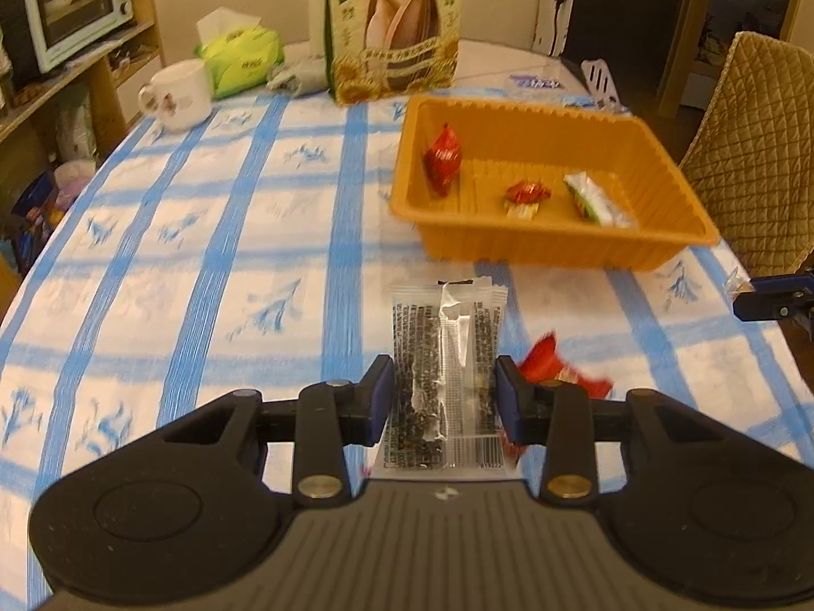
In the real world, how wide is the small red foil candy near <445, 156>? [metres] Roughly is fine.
0.04

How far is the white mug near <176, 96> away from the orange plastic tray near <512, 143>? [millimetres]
447

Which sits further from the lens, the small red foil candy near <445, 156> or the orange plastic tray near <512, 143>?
orange plastic tray

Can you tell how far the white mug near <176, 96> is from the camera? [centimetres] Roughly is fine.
46

